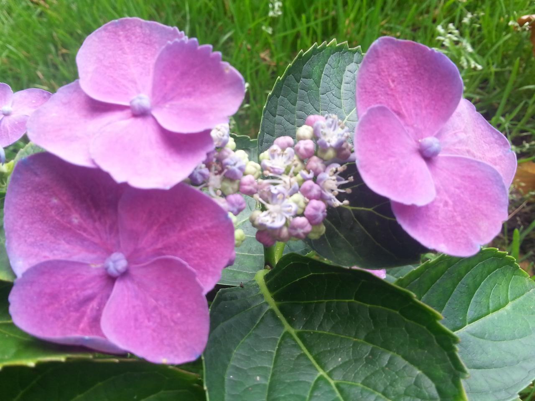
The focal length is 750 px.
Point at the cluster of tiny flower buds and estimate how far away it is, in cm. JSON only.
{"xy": [300, 181], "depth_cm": 20.2}
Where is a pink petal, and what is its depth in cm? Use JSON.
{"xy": [149, 153], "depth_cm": 18.2}
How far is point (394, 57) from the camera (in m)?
0.196
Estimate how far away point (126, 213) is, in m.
0.184
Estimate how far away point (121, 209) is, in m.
0.184
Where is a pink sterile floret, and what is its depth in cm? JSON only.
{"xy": [112, 260], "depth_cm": 18.5}
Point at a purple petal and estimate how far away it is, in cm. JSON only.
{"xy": [59, 213], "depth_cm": 18.8}
